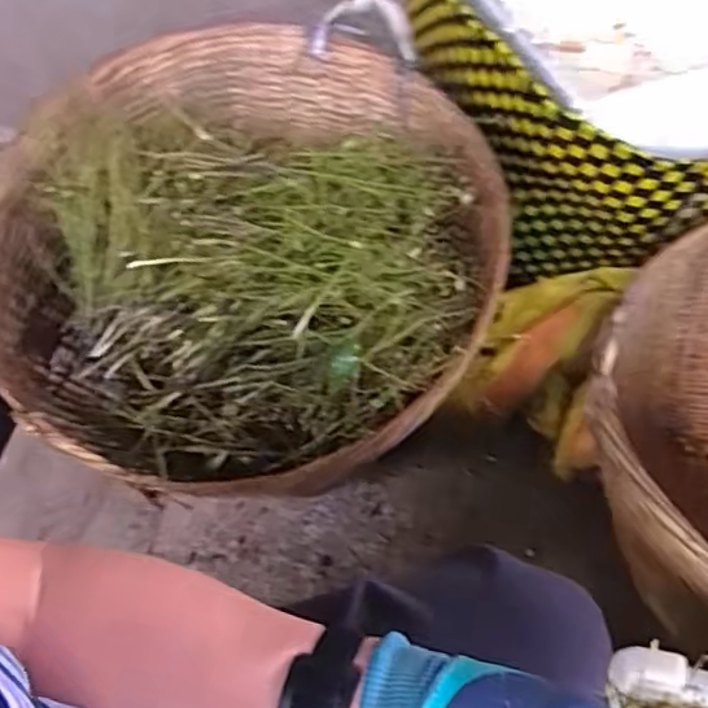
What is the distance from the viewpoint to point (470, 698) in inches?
13.42

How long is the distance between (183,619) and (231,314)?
0.469 metres

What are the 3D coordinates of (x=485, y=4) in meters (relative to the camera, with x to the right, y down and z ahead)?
(0.171, -0.442, 1.008)

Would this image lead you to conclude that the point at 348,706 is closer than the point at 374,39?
Yes

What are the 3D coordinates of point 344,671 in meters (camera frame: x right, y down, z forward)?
(-0.005, 0.157, 0.359)

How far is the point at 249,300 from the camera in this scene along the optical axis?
0.797 metres

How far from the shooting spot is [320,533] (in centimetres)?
101.8

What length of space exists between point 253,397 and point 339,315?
12.6 centimetres

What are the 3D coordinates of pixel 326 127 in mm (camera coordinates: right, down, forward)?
(-34, -290, 1023)

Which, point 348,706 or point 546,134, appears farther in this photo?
point 546,134

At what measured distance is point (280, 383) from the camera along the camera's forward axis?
80.0cm

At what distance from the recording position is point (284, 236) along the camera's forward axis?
30.55 inches

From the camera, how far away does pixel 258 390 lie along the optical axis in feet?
2.639

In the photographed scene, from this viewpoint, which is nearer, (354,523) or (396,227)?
(396,227)

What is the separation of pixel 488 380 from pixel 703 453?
0.351m

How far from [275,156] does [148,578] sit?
1.805 ft

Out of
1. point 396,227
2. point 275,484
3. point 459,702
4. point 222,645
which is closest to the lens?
point 459,702

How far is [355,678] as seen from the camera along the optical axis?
0.355 metres

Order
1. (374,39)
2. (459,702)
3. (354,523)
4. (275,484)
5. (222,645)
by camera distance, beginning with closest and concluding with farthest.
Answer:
(459,702) < (222,645) < (275,484) < (374,39) < (354,523)

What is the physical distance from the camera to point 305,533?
1.022 meters

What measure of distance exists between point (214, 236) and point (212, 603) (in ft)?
1.714

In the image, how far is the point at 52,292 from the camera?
950mm

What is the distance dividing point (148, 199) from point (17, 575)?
1.909 ft
